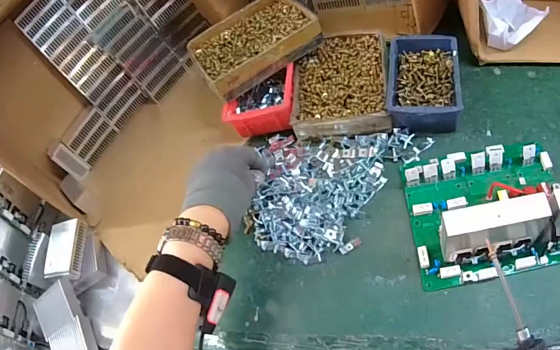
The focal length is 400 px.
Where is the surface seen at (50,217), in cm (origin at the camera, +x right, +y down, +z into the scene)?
(-43.7, 6.3, 65.8)

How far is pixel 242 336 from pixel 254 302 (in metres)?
0.044

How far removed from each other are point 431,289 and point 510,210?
5.06 inches

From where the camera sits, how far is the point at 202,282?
0.376 m

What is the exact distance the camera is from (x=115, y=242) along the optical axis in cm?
58.3

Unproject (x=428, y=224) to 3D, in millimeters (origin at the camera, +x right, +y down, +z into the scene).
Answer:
(168, 54, 425)

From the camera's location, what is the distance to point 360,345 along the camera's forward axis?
0.388 metres

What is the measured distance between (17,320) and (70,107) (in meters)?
0.386

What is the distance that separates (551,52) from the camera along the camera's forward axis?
0.481 metres

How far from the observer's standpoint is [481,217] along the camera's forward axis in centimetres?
33.2

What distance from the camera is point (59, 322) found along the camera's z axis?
51.7 cm

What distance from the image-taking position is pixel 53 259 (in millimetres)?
559

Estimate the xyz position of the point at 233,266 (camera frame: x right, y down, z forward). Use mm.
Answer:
(-59, 113, 490)

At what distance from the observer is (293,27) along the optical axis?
546 mm

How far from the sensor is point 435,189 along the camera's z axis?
0.445 metres
